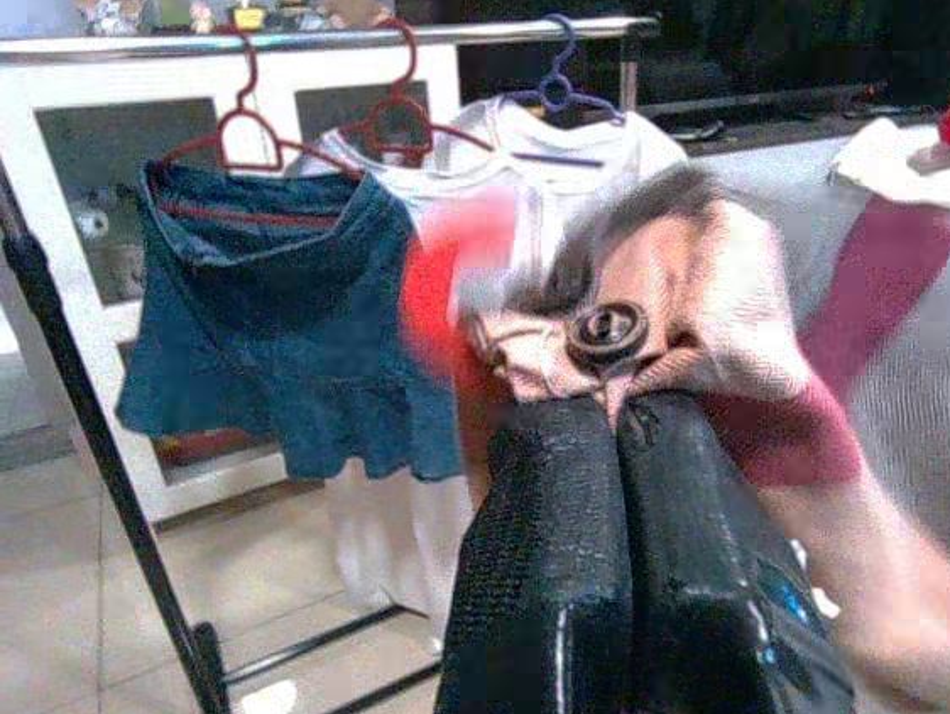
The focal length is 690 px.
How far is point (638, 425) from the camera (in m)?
0.08
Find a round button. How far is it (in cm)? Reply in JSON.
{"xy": [606, 335], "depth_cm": 9.1}
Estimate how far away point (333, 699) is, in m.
0.98
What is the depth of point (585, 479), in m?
0.07
